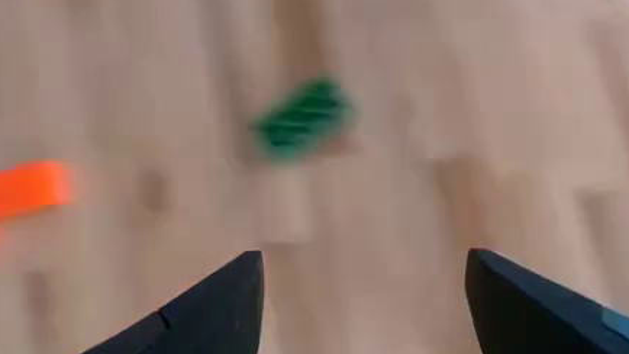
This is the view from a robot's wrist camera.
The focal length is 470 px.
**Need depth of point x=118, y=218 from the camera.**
35.0 centimetres

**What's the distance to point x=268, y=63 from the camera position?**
34.8 centimetres

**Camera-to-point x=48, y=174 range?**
34.3 centimetres

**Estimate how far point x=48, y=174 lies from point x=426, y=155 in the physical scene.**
27.1 centimetres

